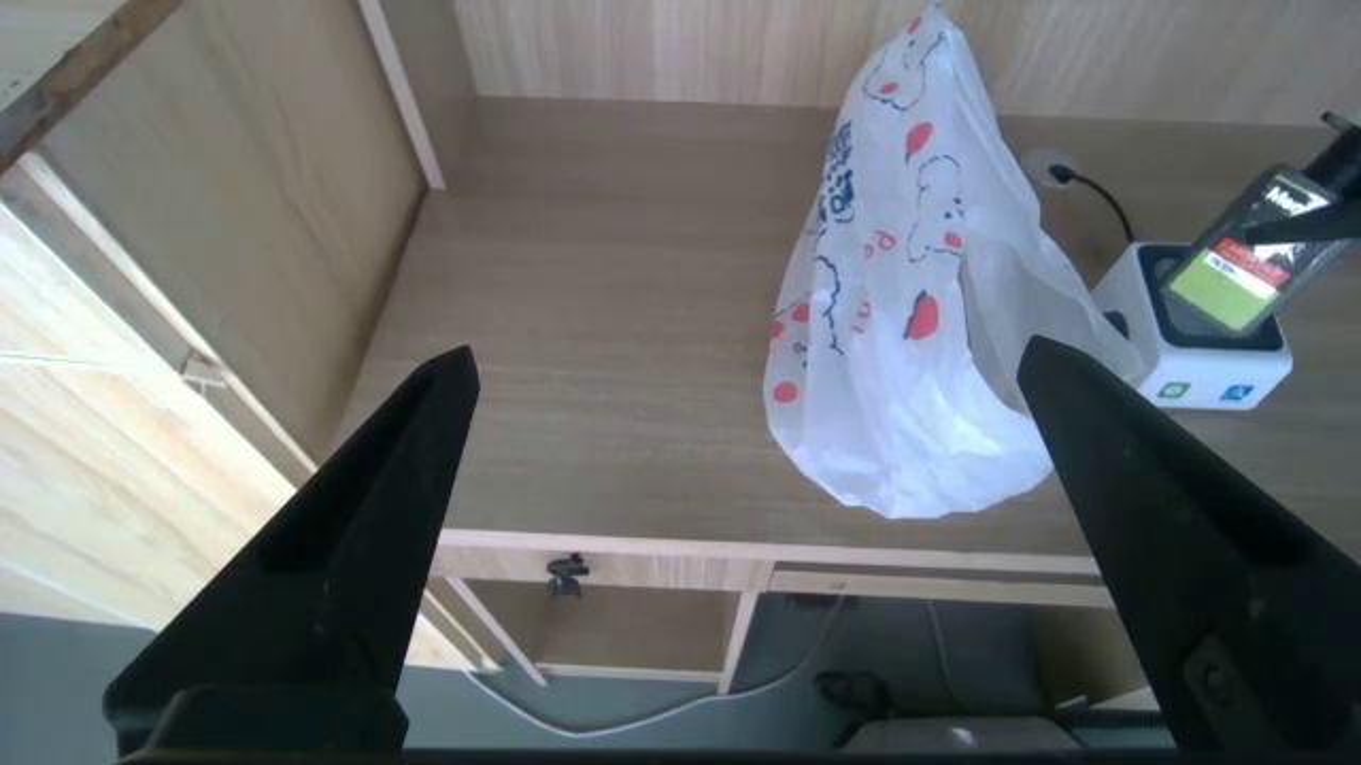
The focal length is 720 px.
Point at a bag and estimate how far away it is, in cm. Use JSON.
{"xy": [928, 275], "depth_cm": 38.8}
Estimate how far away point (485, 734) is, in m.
1.00
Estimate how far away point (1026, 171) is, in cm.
63.6
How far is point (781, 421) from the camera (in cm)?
44.8
